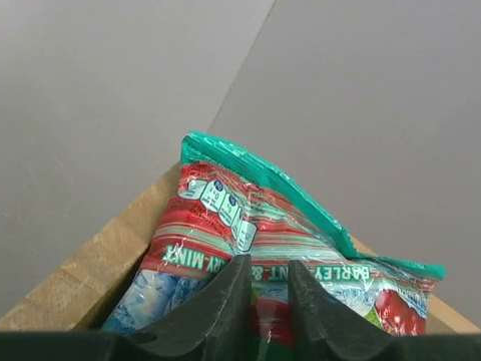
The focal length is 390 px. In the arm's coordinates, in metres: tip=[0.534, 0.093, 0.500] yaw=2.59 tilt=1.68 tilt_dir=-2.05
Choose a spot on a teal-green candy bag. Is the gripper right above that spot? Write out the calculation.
Teal-green candy bag: at (290, 218)
Where the gripper would land: (268, 267)
Offset right in the image ≈ 0.001 m
Offset up in the image ≈ 0.016 m
Image right, in the arm's axes = (cos(yaw), sin(yaw)) = (cos(2.59), sin(2.59)) = (-0.852, 0.524)
Image up, in the arm's axes = (-sin(yaw), cos(yaw)) = (-0.524, -0.852)
Move = offset right · image right + offset up · image up = 0.001 · (-0.852, 0.524) + 0.016 · (-0.524, -0.852) = (-0.009, -0.013) m
Target = tip + move = (0.534, 0.093) + (-0.009, -0.013) = (0.525, 0.080) m
Length of the move = √((-0.009)² + (-0.013)²) = 0.016 m
Lined up (within 0.02 m)? 0.016 < 0.02, so yes
